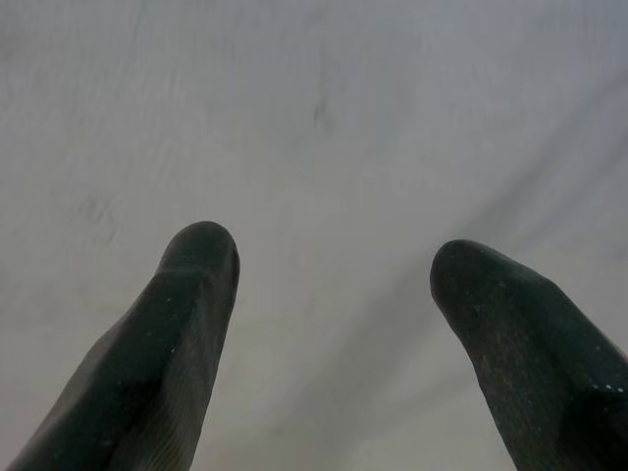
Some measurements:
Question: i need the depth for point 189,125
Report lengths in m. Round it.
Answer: 0.19

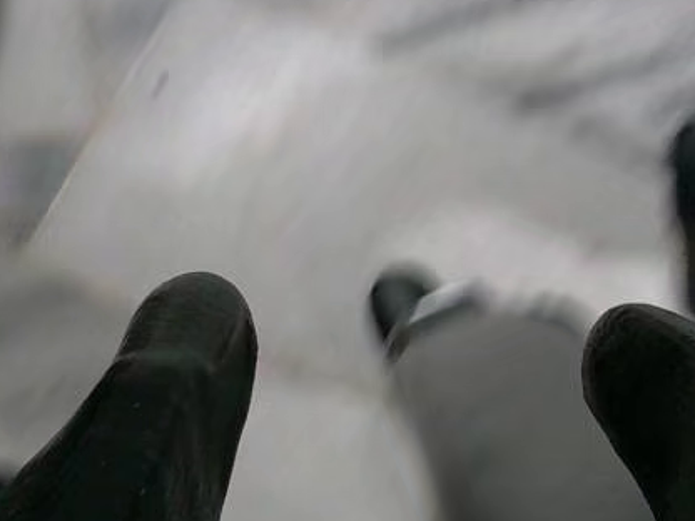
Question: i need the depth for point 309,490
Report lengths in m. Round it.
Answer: 0.62

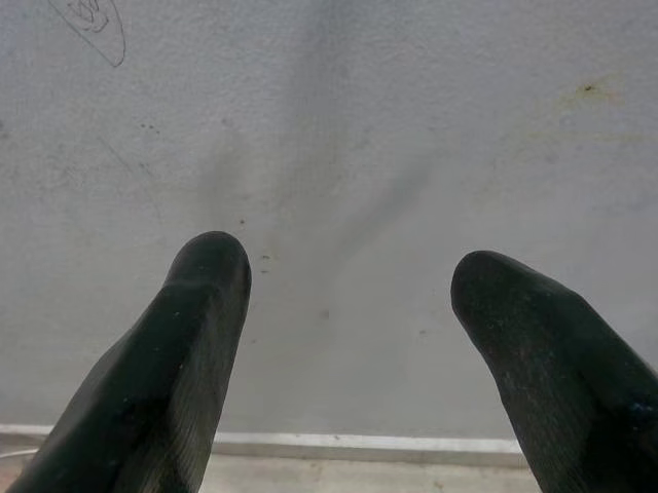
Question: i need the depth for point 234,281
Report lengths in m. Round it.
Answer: 0.09

